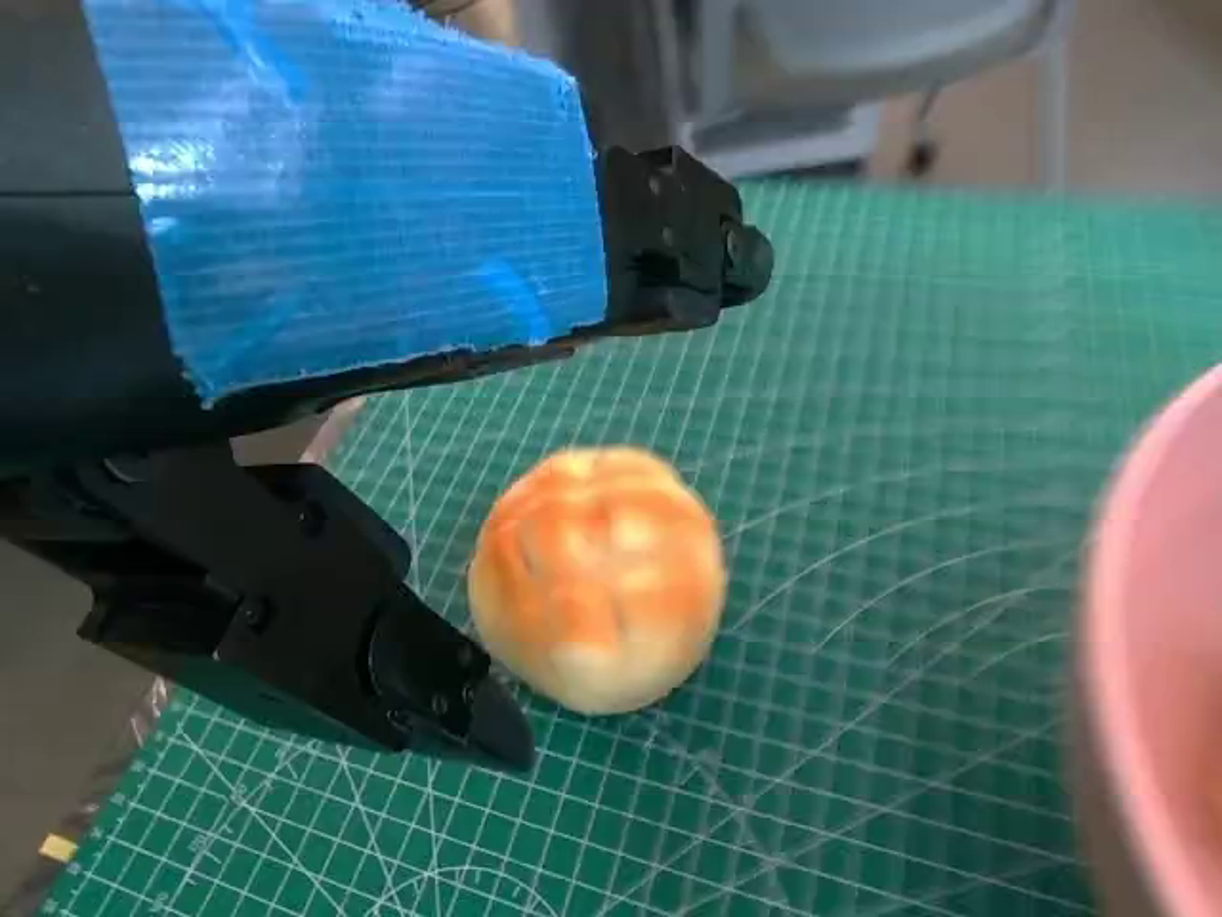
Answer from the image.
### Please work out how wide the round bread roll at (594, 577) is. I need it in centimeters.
7.6

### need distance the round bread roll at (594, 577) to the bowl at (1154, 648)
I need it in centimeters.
12.2

